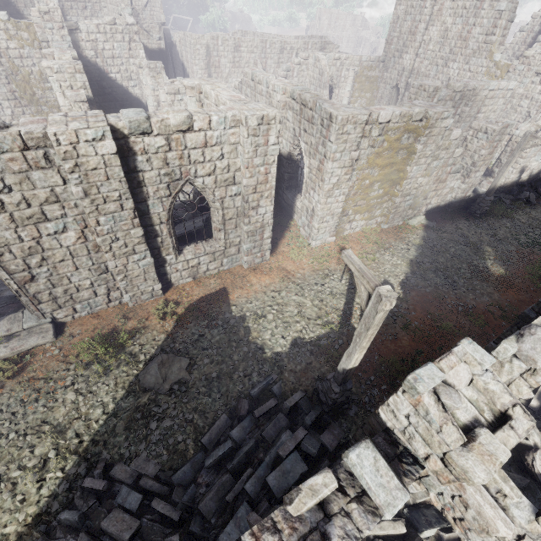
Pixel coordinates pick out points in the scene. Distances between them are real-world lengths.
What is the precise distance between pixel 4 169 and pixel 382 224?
15.5m

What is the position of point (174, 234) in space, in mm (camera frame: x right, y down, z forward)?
(-3605, -1350, 10164)

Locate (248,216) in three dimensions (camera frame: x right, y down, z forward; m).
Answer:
(-0.85, -2.12, 10.67)

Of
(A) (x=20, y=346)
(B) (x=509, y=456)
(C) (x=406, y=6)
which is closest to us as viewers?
(B) (x=509, y=456)

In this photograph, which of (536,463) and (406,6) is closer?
(536,463)

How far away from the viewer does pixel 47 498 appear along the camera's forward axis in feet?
20.6

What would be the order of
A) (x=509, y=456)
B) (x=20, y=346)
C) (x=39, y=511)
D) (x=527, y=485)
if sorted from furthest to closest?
(x=20, y=346) > (x=39, y=511) > (x=527, y=485) > (x=509, y=456)

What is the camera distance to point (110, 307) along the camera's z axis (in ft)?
34.7

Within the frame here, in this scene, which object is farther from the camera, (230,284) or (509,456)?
(230,284)

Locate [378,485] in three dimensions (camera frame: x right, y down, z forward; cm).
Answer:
(147, 294, 370)

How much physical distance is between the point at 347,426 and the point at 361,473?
4248 mm

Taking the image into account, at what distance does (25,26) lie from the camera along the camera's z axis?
17.7 metres

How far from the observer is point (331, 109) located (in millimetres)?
10180

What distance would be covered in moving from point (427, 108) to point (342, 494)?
13.9 m

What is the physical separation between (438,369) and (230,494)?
17.1ft

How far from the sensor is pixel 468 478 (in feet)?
11.9

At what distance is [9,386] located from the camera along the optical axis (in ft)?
26.8

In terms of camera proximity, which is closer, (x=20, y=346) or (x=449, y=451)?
(x=449, y=451)

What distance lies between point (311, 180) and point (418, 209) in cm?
786

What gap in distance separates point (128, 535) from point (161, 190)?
335 inches

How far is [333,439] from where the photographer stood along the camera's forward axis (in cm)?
715

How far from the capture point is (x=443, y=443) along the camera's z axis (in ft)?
12.7

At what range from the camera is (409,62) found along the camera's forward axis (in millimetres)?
27578
